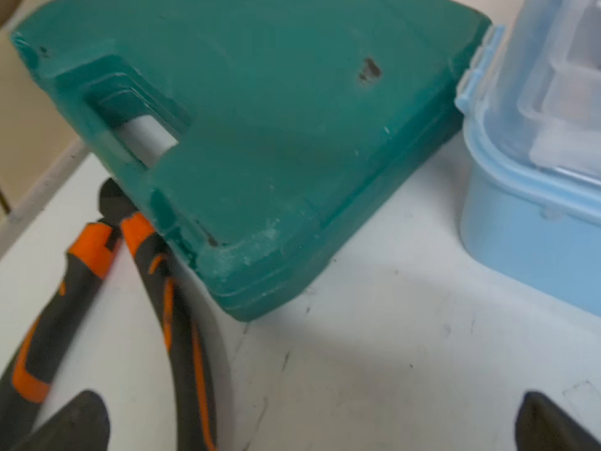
(1) Which is farther out, the spot at pixel (x=105, y=153) or the spot at pixel (x=243, y=312)?
A) the spot at pixel (x=243, y=312) B) the spot at pixel (x=105, y=153)
Solution: B) the spot at pixel (x=105, y=153)
(2) From the camera, how far is the spot at pixel (x=537, y=47)?
A) 3 inches B) 2 inches C) 5 inches
Solution: C) 5 inches
(3) Given 2 inches, is the spot at pixel (x=569, y=125) nearer the camera than that?
A) Yes B) No
Solution: B) No
